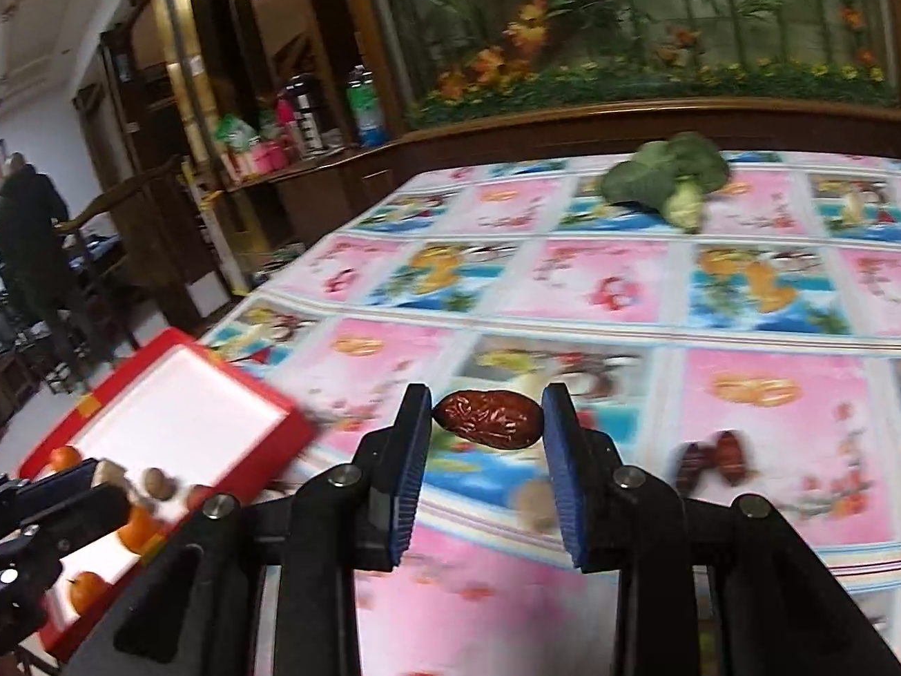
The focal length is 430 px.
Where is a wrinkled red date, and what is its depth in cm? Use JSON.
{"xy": [489, 419], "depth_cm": 10.9}
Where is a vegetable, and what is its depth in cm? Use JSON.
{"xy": [668, 174], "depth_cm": 36.0}
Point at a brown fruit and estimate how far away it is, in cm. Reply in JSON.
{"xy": [161, 481], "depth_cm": 19.4}
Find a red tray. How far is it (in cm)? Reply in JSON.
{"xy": [265, 393], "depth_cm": 26.1}
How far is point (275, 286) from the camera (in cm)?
45.2
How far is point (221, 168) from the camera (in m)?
1.813
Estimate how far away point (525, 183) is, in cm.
54.3
